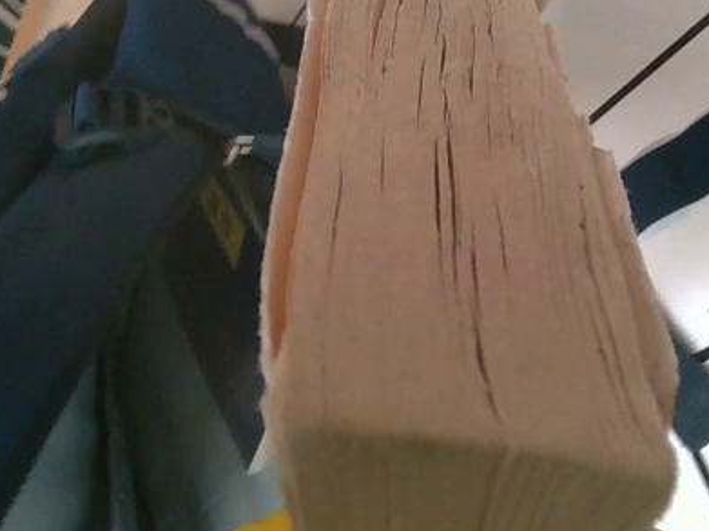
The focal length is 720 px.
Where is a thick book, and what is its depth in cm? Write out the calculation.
Position in the image: (463, 241)
Endpoints: (265, 284), (651, 284)
Size in the image = 651 − 265 = 386 px
Actual size ≈ 3.2 cm
Depth = focal length × actual size / size in the image = 720 × 3.2 / 386 = 6.0 cm
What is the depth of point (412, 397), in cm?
5.0
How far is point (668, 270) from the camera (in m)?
0.253
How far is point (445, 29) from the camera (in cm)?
7.5
